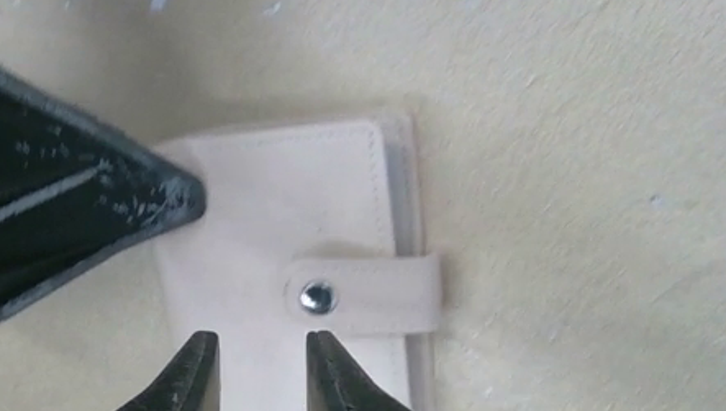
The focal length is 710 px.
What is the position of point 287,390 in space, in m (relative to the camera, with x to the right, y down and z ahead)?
(-0.023, 0.056, 0.211)

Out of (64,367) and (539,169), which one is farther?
(64,367)

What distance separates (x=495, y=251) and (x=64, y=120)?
0.396ft

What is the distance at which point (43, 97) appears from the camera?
0.156m

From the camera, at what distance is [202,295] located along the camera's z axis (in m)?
0.212

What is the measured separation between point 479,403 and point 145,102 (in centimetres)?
14.0

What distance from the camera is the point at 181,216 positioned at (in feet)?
0.645

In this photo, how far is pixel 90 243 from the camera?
0.589 ft

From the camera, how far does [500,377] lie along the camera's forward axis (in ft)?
0.698

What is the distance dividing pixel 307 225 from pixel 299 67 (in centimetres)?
4.7

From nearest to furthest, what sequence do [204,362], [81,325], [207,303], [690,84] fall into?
[204,362]
[690,84]
[207,303]
[81,325]

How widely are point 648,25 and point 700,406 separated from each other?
10.2 cm

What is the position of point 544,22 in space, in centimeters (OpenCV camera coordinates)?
(4.6, -4.7, 19.5)

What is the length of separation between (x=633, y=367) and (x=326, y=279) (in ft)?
0.288

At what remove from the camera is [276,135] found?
0.198 metres

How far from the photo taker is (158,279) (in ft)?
0.768

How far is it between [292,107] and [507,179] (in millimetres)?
65

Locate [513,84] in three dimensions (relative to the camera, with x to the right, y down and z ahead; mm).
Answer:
(39, -32, 199)

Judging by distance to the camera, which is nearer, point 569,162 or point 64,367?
point 569,162

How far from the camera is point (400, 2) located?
0.663 feet

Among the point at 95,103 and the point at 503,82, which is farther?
the point at 95,103

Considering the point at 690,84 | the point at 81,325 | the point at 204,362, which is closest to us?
the point at 204,362

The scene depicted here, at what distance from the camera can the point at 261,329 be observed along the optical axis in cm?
20.9
